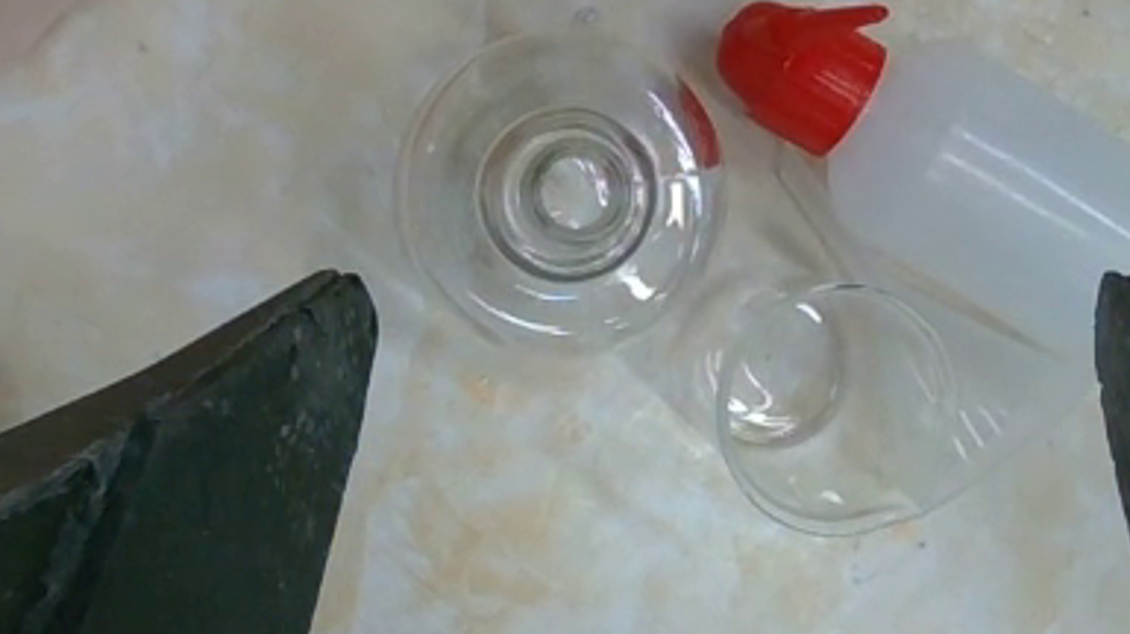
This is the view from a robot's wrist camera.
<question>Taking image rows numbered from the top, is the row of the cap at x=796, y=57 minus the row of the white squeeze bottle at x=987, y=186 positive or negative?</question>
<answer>negative</answer>
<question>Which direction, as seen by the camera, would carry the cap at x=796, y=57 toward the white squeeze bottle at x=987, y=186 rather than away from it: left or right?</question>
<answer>right</answer>
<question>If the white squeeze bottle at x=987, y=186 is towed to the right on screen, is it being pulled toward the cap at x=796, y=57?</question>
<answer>no</answer>
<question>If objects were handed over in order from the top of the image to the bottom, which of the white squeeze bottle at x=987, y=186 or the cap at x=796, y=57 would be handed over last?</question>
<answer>the white squeeze bottle</answer>
